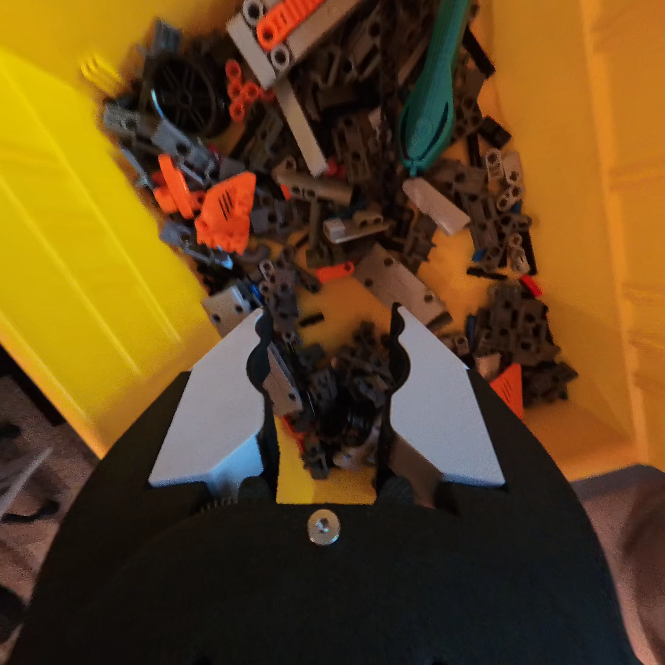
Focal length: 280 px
From the camera's viewpoint, is the spot at pixel (387,247) closer in than the yellow bin at (82,215)? Yes or no?
No.
Quick one: depth of the orange triangular panel at (224,212)? In centimeters, please.
Around 14.5 cm.
What's the distance to the grey beam at (399,287) from the camera position? In centimeters, please.
Around 16.2 cm.
